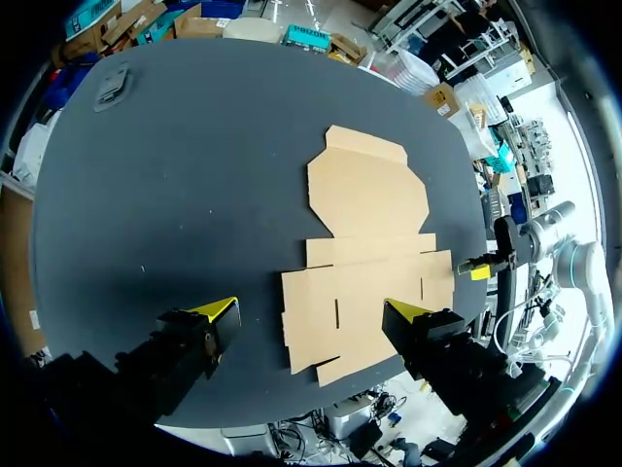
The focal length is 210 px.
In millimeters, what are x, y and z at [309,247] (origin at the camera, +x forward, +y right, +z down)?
(263, -4, 24)

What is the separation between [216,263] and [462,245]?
21.51 inches

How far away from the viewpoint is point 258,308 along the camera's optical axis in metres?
0.227

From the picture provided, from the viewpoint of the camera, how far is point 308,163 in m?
0.280

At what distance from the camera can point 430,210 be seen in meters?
0.384

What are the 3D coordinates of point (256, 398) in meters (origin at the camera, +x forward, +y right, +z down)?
(0.201, -0.077, 0.232)

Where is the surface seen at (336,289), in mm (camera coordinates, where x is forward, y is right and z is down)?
(271, 33, 83)

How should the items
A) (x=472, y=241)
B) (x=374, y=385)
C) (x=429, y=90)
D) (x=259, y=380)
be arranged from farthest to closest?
1. (x=429, y=90)
2. (x=472, y=241)
3. (x=374, y=385)
4. (x=259, y=380)

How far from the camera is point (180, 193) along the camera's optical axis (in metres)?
0.208

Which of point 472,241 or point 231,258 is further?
point 472,241

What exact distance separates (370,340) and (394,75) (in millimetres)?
1990

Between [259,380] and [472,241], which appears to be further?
[472,241]

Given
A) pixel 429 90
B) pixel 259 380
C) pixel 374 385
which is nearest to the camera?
pixel 259 380

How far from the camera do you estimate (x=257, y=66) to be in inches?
10.72

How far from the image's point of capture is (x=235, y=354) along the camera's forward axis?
0.205 meters

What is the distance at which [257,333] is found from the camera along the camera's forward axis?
0.221m

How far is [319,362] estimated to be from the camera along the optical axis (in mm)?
243

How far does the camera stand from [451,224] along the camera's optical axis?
1.368ft

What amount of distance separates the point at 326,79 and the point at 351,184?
230 millimetres

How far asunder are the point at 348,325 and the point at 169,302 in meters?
0.240

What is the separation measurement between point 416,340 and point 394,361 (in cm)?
32.4

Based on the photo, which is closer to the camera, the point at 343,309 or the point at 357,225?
the point at 343,309

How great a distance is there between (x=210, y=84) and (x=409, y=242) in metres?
0.436
